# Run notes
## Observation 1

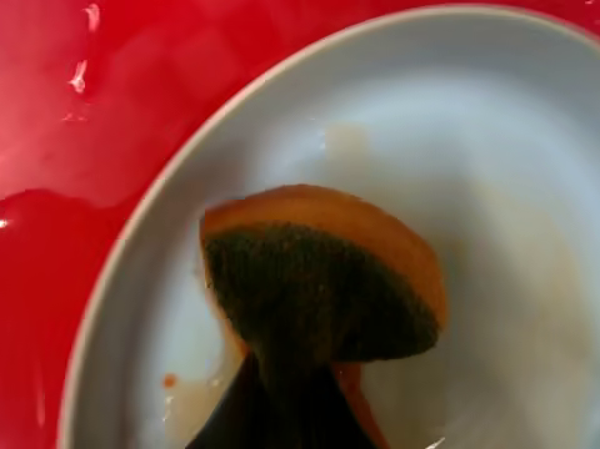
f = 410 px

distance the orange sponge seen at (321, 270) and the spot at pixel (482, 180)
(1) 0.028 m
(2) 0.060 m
(2)

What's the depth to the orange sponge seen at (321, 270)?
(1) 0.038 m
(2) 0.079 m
(2)

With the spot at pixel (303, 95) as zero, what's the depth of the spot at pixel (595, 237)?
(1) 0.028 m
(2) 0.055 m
(1)

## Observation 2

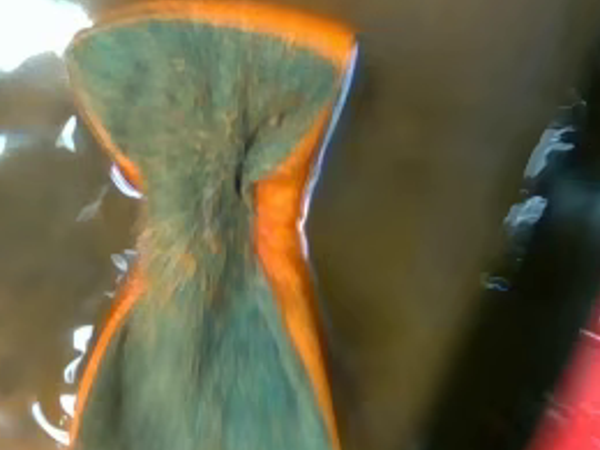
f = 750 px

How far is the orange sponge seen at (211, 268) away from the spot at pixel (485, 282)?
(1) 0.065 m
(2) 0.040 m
(1)

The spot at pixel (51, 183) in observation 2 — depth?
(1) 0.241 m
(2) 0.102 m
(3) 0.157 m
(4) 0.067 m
(3)

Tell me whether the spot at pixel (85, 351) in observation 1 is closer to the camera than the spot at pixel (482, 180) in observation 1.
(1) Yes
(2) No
(1)

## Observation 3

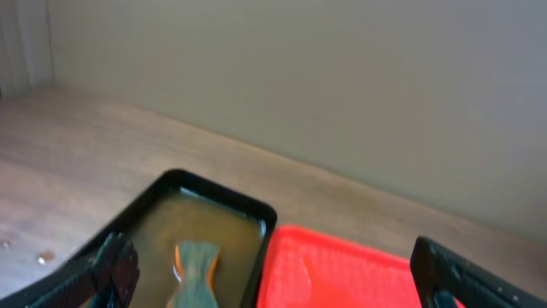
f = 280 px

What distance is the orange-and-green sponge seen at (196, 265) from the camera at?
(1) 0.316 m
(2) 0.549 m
(1)

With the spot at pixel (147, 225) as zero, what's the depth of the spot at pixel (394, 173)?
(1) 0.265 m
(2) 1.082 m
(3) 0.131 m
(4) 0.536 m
(1)

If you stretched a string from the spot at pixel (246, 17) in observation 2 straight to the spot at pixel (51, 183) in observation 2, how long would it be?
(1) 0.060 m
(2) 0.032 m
(1)

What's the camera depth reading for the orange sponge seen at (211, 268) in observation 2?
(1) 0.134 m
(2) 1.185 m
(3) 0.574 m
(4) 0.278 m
(1)

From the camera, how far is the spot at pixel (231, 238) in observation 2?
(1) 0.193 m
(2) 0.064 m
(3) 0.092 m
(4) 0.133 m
(4)

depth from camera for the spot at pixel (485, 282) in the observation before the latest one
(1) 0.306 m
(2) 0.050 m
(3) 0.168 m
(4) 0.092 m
(3)

